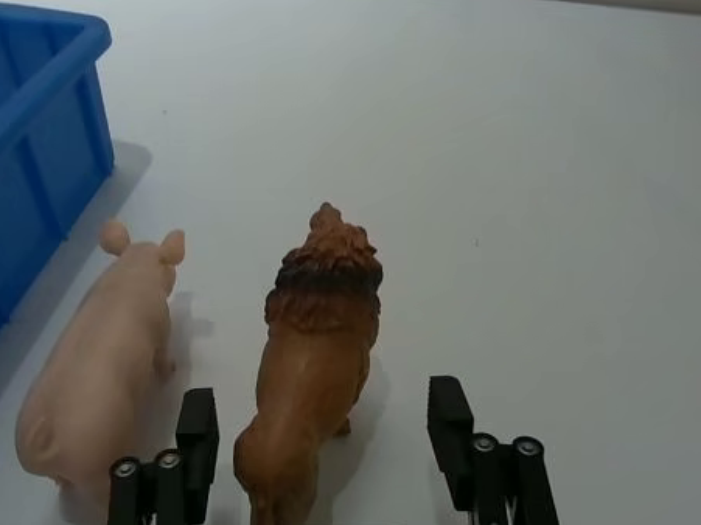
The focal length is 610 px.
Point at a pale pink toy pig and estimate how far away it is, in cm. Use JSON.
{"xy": [78, 418], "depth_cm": 15.8}
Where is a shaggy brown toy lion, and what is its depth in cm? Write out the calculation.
Position in the image: (324, 305)
Edges: (260, 365), (360, 387)
Span in pixels = sqrt((360 - 260)**2 + (387 - 365)**2) = 102 px
Physical span ~ 2.9 cm
Depth = focal length * physical span / span in pixels = 610 * 2.9 / 102 = 17.3 cm
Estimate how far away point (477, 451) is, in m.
0.15
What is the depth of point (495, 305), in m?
0.26
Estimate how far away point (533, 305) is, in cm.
25.5
